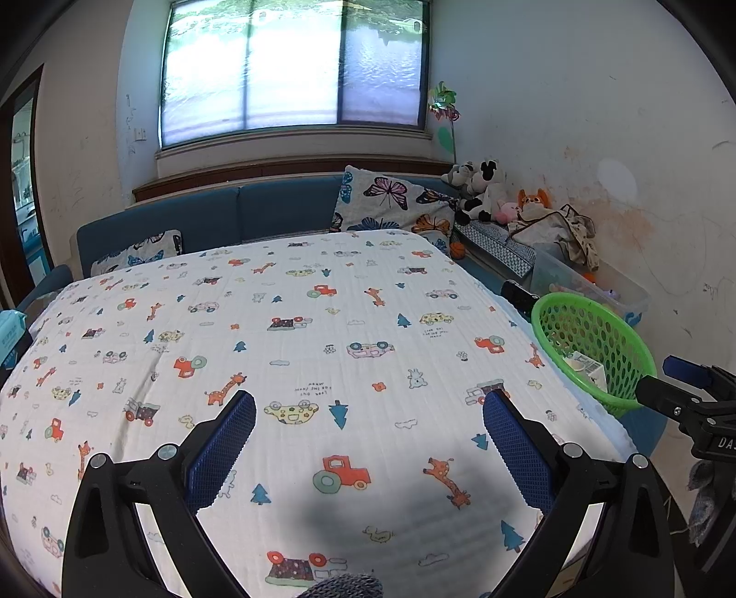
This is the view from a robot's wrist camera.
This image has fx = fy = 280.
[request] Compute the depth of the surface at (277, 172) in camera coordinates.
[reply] 1.388 meters.
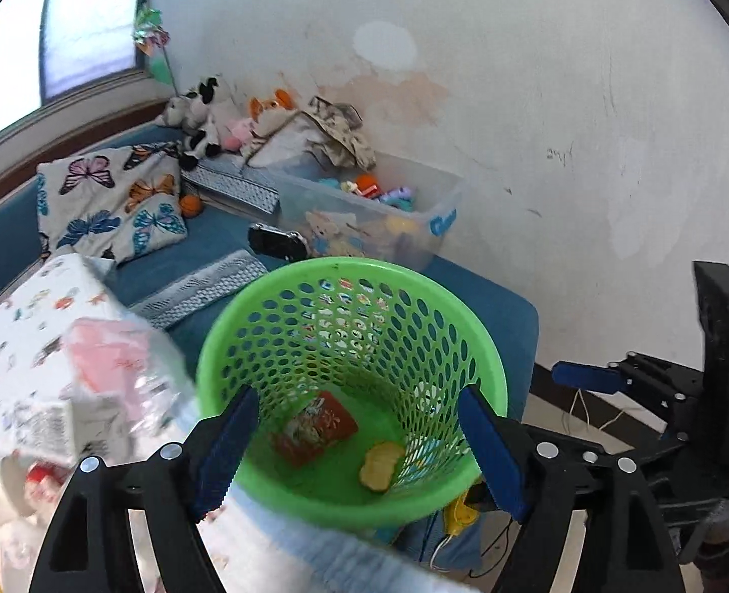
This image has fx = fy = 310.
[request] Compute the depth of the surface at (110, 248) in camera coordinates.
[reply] 0.733 meters.
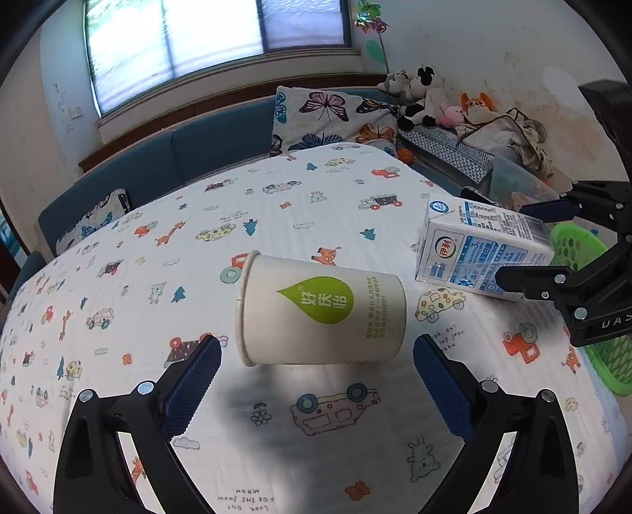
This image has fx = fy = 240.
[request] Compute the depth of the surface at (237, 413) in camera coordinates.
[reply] 0.130 meters.
